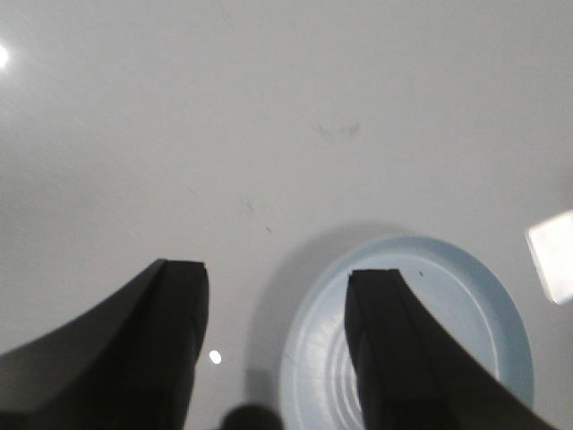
Please report how much more distance separates the camera from the spot at pixel (x=526, y=285) than from the spot at pixel (x=172, y=322). Measure in inches.
Answer: 9.8in more distance.
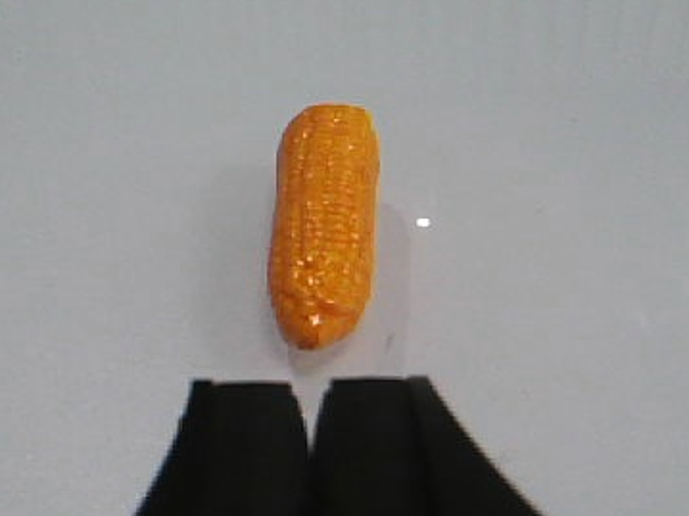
Please report how much more distance separates the camera from the spot at pixel (x=95, y=210) than from the spot at pixel (x=146, y=436). Measure in inches.
Answer: 4.3in more distance.
